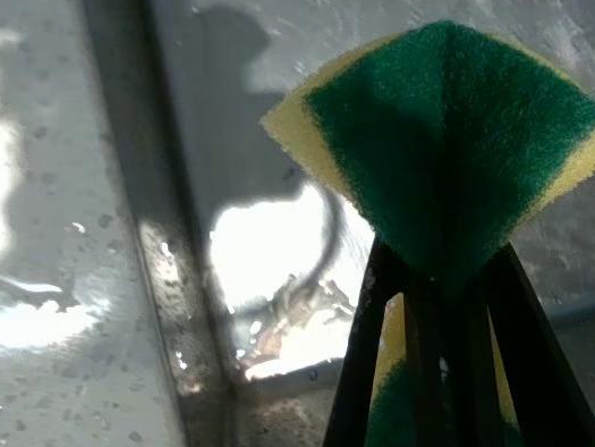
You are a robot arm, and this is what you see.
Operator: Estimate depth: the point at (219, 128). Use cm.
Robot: about 44.5 cm
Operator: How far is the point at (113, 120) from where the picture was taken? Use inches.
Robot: about 9.2 in
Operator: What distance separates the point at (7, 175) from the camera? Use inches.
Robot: about 8.6 in
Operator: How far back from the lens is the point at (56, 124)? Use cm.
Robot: about 22.0 cm
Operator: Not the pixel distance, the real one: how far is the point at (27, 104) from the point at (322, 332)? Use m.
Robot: about 0.272 m
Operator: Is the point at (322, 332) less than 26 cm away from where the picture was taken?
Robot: no
